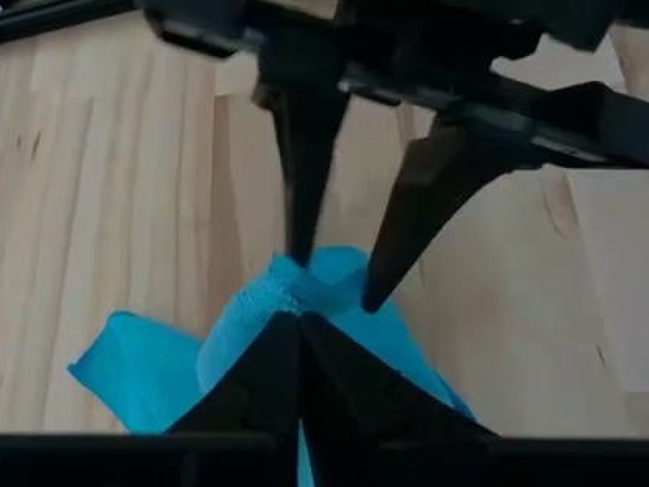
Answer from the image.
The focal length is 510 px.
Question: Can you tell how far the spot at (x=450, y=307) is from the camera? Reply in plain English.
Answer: In camera coordinates, the spot at (x=450, y=307) has a depth of 300 millimetres.

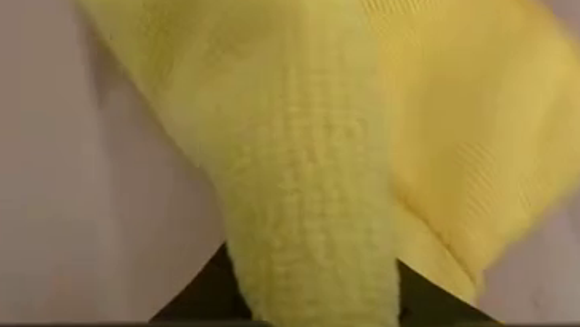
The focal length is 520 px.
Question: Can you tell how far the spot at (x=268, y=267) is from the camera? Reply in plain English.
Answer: In camera coordinates, the spot at (x=268, y=267) has a depth of 73 millimetres.

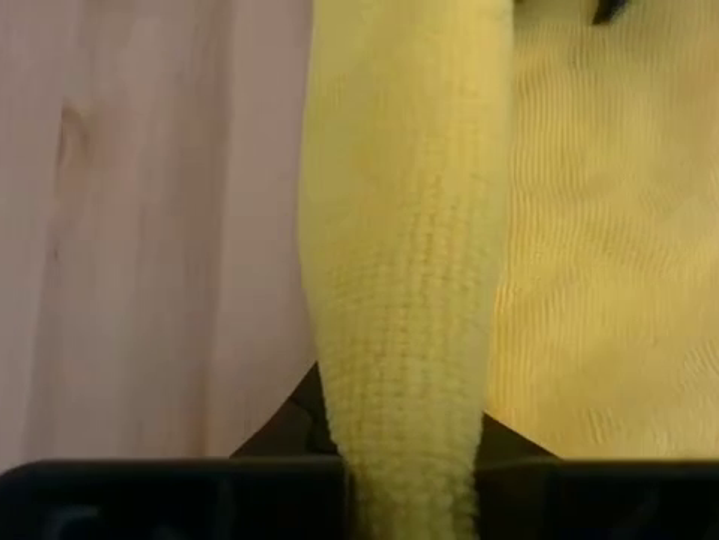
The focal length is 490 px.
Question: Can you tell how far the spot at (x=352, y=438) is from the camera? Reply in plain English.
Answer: In camera coordinates, the spot at (x=352, y=438) has a depth of 63 millimetres.

